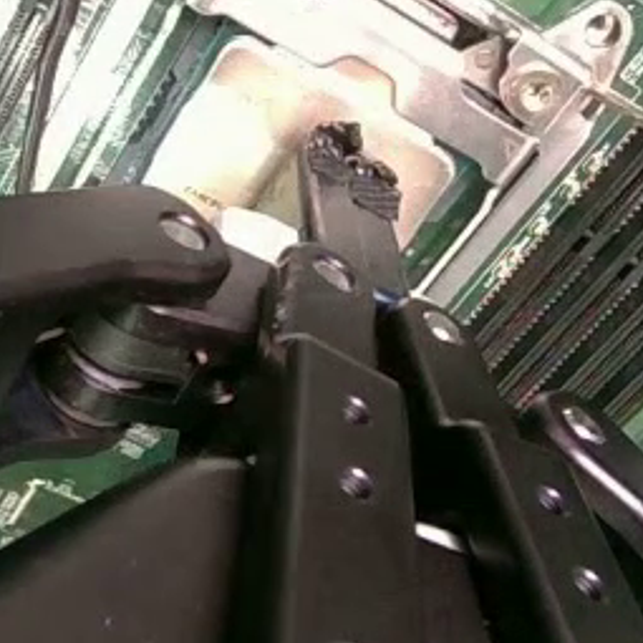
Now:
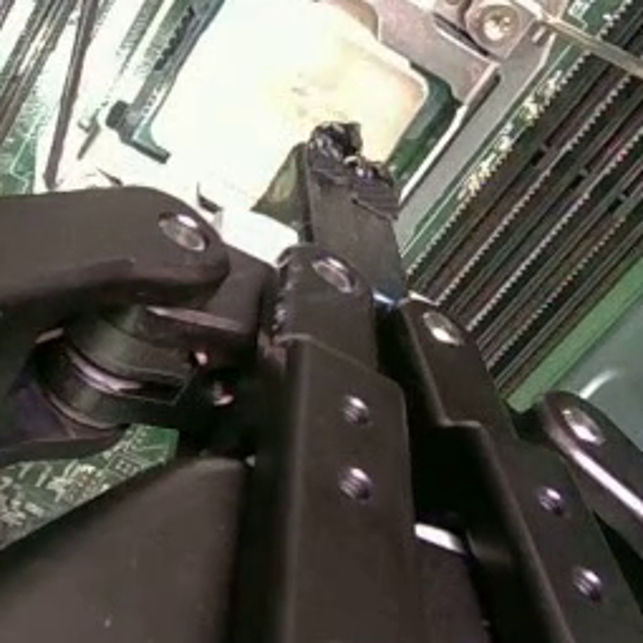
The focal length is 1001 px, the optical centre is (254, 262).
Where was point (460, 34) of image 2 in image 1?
[492, 103]
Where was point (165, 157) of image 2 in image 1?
hidden
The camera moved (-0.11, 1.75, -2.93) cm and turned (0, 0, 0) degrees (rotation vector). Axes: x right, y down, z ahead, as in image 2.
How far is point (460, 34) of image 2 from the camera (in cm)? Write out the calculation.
Match in image 1: (492, 103)
Lens distortion: small
Corrected for the turn = (492, 103) rotated by (0, 0, 0) degrees = (492, 103)
Disparity in y = 103 - 34 = 69 px
Pixels from centre = 103 - 262 = -159 px
Depth = (focal length * move down - pixels from centre * move ahead) / disparity = (1001 * 1.75 - (-159) * (-2.93)) / 69 = (1751.75 - 465.87) / 69 = 1285.88 / 69 = 18.6 cm
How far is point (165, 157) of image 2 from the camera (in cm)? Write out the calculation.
Match in image 1: hidden, so can't triangulate
Depth by eye ~ 19.6 cm
